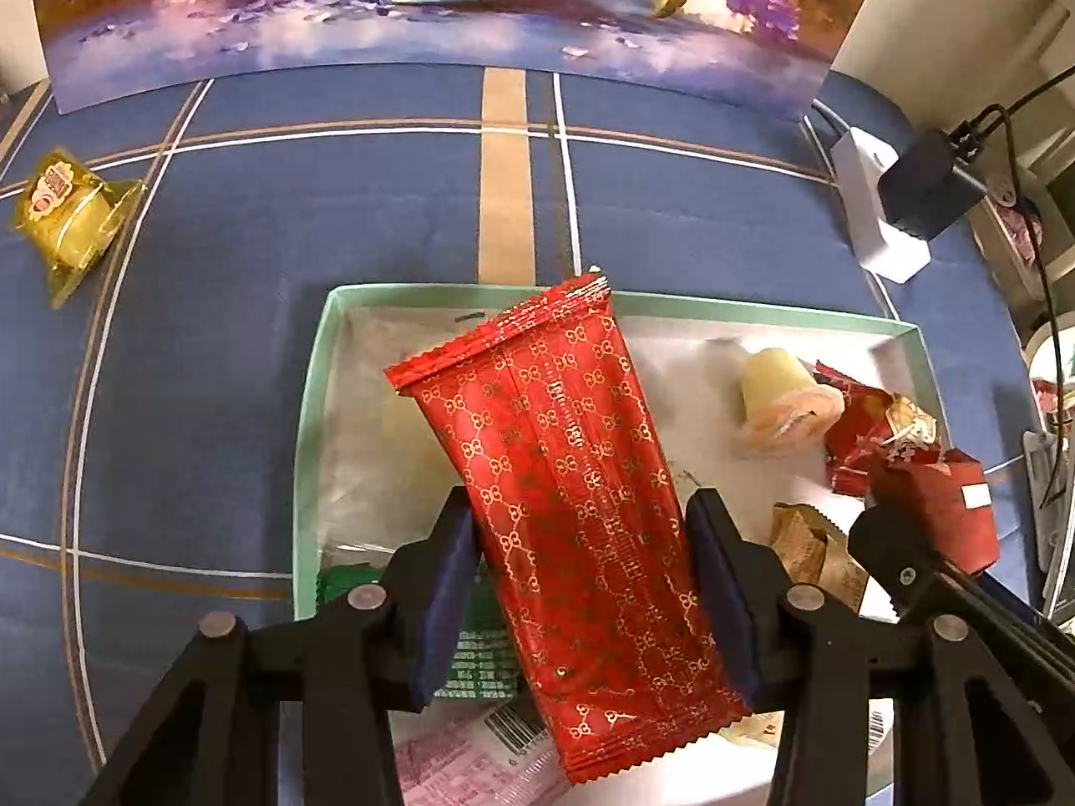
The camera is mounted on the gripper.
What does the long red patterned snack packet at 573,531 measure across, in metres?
Roughly 0.044 m
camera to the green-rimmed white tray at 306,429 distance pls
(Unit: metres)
Roughly 0.154 m
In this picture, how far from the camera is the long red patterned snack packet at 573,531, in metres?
Roughly 0.106 m
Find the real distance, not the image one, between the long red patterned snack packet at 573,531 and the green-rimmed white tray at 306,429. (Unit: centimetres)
Roughly 10.3 cm
